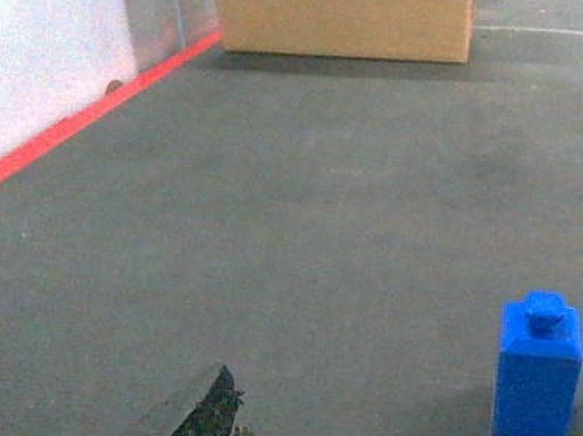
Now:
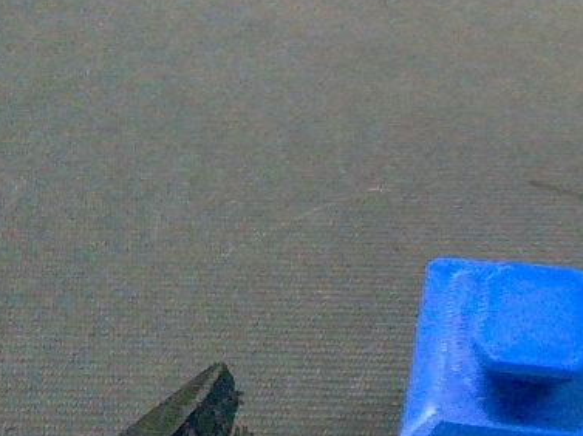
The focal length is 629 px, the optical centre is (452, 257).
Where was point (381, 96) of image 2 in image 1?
[453, 270]
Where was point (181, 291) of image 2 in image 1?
[369, 347]
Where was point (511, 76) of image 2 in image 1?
[519, 263]
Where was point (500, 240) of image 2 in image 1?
hidden
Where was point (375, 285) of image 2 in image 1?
[462, 347]
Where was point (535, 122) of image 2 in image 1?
[534, 284]
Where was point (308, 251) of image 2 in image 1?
[428, 333]
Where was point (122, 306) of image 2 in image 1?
[341, 353]
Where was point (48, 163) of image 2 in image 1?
[287, 295]
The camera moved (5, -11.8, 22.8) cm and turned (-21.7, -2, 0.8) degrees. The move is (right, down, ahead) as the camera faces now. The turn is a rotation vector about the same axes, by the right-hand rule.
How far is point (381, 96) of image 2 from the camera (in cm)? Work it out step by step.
Same point in image 1: (453, 270)
Lens distortion: small
With the camera's turn undone = (453, 270) rotated by (21.7, 2, -0.8) degrees = (474, 21)
Disparity in x = 474 - 381 = 93 px
Pixels from centre = 474 - 452 = 22 px
Depth = (focal length * move right - pixels from centre * move ahead) / disparity = (629 * 5 - 22 * 22.8) / 93 = (3145 - 501.6) / 93 = 2643.4 / 93 = 28.4 cm
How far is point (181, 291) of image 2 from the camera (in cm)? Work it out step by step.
Same point in image 1: (369, 347)
Lens distortion: small
With the camera's turn undone = (369, 347) rotated by (21.7, 2, -0.8) degrees = (390, 106)
Disparity in x = 390 - 181 = 209 px
Pixels from centre = 390 - 452 = -62 px
Depth = (focal length * move right - pixels from centre * move ahead) / disparity = (629 * 5 - (-62) * 22.8) / 209 = (3145 - (-1413.6)) / 209 = 4558.6 / 209 = 21.8 cm
